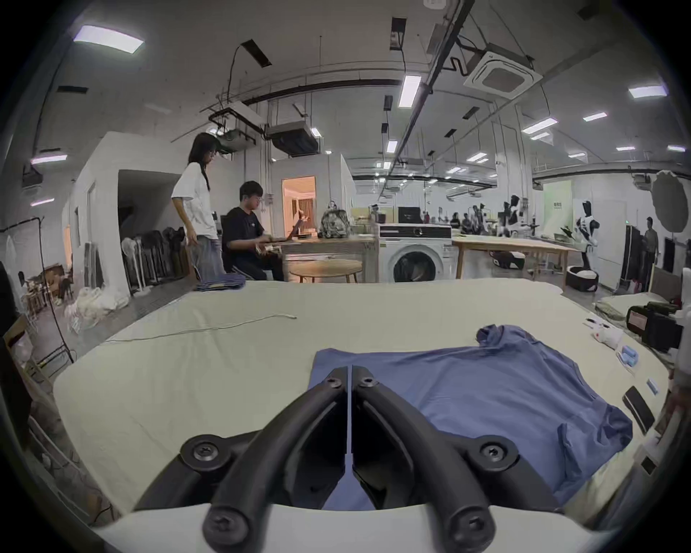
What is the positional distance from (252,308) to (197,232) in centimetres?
92.8

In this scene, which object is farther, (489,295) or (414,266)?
(414,266)

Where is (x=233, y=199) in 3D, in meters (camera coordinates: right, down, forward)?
(-3.368, -2.316, 5.297)

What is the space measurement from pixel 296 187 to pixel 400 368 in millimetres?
7175

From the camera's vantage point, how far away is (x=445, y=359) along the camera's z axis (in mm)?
432

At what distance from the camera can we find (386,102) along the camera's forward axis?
5.27 m

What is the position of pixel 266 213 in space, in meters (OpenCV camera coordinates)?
(-2.505, -2.010, 5.998)

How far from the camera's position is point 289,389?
1.220ft

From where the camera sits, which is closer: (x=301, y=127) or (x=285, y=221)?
(x=301, y=127)

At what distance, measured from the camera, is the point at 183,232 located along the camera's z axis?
3353mm

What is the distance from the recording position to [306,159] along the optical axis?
5.86m

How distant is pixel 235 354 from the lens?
464mm

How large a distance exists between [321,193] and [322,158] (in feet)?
3.84

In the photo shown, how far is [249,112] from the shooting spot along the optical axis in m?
3.07

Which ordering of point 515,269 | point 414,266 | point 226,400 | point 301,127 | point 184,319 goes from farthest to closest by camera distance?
1. point 301,127
2. point 515,269
3. point 414,266
4. point 184,319
5. point 226,400

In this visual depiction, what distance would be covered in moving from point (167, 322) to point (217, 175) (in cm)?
585.3

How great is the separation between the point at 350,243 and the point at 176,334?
1369 mm

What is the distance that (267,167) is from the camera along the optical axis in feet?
18.80

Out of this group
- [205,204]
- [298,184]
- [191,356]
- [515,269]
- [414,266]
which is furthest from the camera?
[298,184]

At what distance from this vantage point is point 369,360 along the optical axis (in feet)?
1.51

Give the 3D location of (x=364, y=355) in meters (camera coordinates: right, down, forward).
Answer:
(0.046, 0.192, 0.477)

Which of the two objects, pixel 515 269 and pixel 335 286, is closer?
pixel 335 286

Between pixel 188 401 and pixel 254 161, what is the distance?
6.78m
